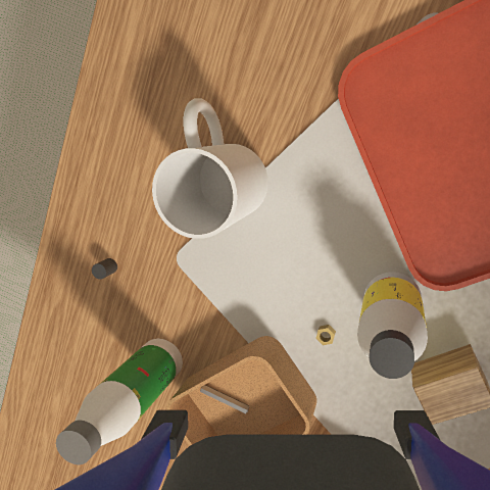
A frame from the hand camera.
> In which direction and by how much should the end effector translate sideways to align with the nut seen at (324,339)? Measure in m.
About 0.030 m to the right.
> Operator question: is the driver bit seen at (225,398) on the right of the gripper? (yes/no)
No
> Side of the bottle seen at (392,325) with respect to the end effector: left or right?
Looks like right.
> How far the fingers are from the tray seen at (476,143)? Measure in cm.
29.5 cm in a straight line.
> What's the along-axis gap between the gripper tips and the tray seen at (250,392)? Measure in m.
Close to 0.298 m.
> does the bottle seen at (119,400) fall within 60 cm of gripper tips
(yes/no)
Yes
